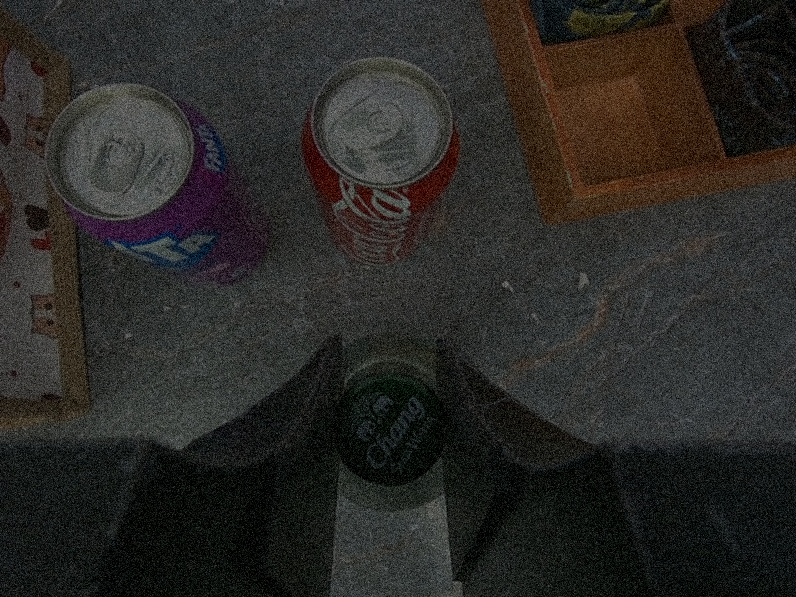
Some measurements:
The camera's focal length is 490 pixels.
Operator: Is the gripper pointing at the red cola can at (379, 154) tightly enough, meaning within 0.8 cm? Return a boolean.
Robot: False
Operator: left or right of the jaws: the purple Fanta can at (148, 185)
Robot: Left.
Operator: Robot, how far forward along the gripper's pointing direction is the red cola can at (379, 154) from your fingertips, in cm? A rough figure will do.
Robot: Approx. 8 cm.
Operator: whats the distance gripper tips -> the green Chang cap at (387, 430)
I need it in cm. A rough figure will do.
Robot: Approx. 4 cm.
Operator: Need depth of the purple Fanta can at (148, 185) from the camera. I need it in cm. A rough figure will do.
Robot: Approx. 18 cm.
